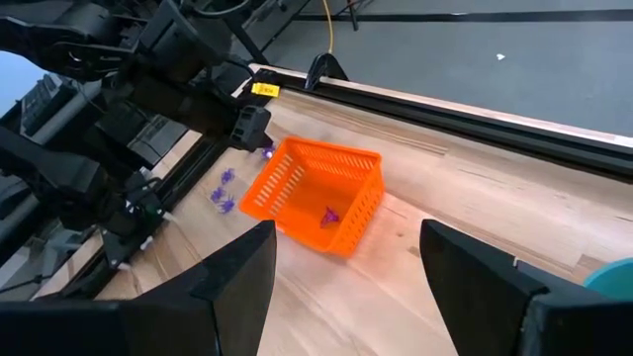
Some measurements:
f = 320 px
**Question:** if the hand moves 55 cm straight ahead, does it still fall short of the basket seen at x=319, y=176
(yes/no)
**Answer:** no

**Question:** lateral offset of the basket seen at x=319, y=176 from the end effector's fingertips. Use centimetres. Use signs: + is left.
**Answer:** 1.5

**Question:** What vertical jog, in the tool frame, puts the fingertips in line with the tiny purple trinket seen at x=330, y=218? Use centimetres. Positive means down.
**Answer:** 12.1

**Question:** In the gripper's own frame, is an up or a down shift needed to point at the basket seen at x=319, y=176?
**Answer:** down

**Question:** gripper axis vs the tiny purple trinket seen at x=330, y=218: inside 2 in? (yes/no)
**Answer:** no

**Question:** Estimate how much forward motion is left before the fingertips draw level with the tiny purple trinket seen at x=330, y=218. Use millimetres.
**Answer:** 240

